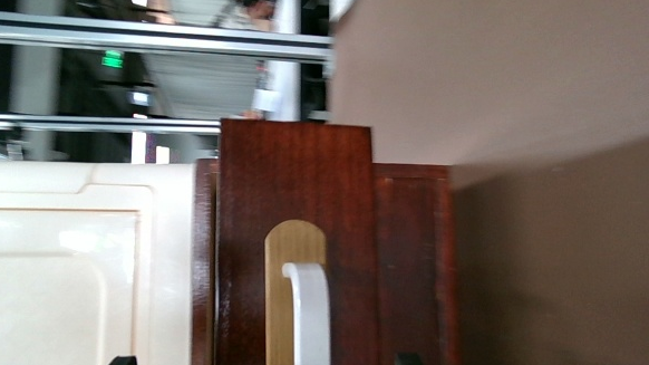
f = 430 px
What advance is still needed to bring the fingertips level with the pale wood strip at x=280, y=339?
About 2.1 cm.

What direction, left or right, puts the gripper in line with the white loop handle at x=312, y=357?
Right.

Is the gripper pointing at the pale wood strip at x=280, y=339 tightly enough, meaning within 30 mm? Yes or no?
Yes.

